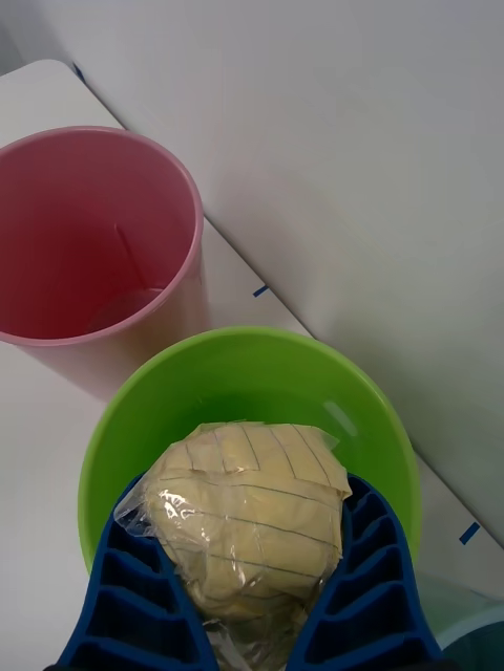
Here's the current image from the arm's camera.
Question: How far back from the lens is the spot at (273, 146)? Use a full sentence.
Answer: Along the camera's viewing axis, the spot at (273, 146) is 33.1 centimetres out.

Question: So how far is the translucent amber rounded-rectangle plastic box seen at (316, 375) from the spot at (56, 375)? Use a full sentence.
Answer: The camera can't see the translucent amber rounded-rectangle plastic box from here.

